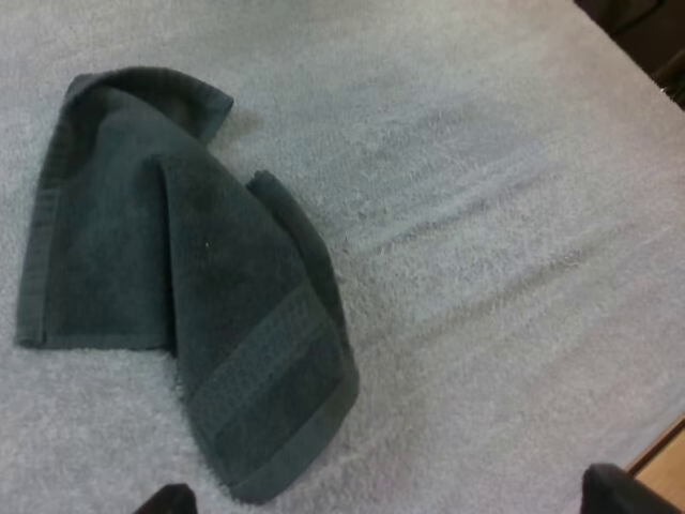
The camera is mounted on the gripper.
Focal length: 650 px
Input: How far does the camera sit from the crumpled towel near (183,301)? In cm, please. Tell me briefly.
Output: Somewhere near 36.1 centimeters.
Input: Please verify whether the lens is less than 30 centimeters from point (528,302). Yes or no?
Output: No
Input: Could you estimate how far point (276,81) is from the camera? In cm, please. Tell me briefly.
Output: I'd say 51.7 centimeters.
Input: Based on this photo, what's the distance between the crumpled towel near (183,301) and point (577,65)? In cm, please. Tell me briefly.
Output: About 47.1 centimeters, straight-line.
